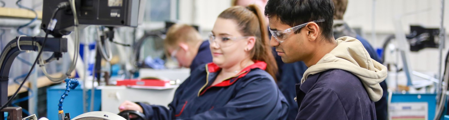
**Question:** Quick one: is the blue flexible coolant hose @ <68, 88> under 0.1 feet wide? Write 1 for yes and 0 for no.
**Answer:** 1

